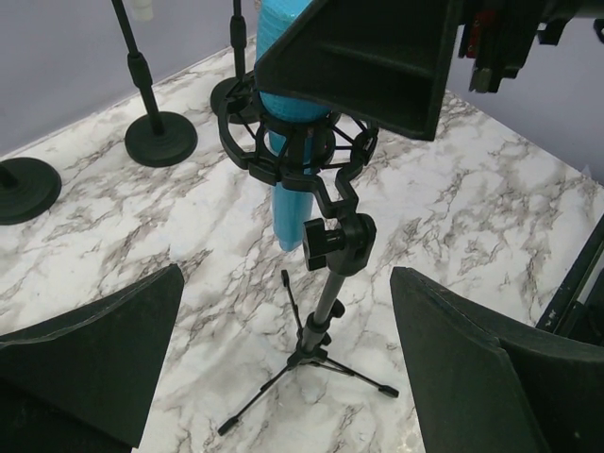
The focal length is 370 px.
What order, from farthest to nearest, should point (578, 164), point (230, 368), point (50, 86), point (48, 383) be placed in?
point (578, 164) → point (50, 86) → point (230, 368) → point (48, 383)

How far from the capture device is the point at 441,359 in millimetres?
98

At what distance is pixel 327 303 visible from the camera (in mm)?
254

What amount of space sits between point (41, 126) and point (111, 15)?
0.656 ft

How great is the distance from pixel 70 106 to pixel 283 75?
0.572 m

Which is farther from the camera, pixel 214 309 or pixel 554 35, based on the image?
pixel 214 309

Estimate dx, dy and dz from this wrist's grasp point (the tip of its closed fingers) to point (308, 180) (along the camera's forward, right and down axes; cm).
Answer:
(4.6, 0.8, -4.5)

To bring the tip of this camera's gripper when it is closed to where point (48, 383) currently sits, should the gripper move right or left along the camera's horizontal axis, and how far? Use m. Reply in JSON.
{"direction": "left", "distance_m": 0.043}

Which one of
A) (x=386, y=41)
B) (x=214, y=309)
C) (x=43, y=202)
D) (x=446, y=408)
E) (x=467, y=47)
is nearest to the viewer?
(x=446, y=408)

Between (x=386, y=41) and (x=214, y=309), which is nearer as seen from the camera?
(x=386, y=41)

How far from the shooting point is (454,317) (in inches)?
3.59

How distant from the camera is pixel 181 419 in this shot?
39.2 cm

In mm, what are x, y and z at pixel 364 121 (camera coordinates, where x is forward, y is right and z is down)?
(145, 24, -43)

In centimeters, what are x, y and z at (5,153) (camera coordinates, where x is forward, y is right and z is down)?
(54.7, -44.8, -11.6)

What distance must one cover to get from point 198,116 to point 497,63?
56.9cm

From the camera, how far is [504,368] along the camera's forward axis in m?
0.068

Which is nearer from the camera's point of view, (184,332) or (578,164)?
(184,332)

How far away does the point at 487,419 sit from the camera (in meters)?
0.074

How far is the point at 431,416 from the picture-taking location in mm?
106

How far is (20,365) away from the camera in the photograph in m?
0.064

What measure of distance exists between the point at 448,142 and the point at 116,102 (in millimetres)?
576

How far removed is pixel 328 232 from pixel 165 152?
1.500 ft

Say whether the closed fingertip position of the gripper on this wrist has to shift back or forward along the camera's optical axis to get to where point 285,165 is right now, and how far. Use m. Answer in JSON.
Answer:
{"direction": "forward", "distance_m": 0.051}

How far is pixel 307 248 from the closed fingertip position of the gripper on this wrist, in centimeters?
3.1

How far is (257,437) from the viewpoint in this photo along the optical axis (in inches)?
15.39

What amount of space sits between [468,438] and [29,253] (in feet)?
1.810

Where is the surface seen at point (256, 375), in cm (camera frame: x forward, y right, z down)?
(42.3, -5.5, 16.5)
